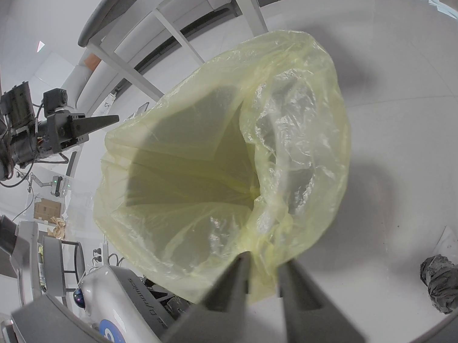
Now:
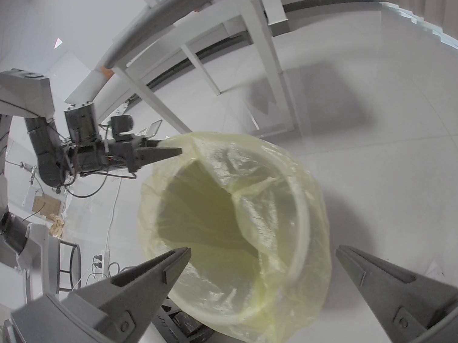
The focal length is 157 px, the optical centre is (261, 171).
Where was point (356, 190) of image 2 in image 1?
[358, 150]
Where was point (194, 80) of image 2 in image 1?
[180, 59]
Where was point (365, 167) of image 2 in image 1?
[367, 126]
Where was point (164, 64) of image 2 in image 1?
[148, 46]
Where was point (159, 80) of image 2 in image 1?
[146, 64]
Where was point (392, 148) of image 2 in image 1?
[394, 106]
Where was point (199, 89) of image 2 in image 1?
[186, 65]
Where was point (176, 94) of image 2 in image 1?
[163, 74]
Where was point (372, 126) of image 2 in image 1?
[371, 85]
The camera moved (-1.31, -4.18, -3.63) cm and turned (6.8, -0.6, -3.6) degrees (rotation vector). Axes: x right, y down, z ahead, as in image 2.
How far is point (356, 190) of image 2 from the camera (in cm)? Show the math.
Same point in image 1: (358, 150)
Lens distortion: too large to triangulate
Estimated depth ~ 34.6 cm
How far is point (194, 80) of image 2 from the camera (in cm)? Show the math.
Same point in image 1: (180, 59)
Lens distortion: too large to triangulate
Estimated depth ~ 99.1 cm
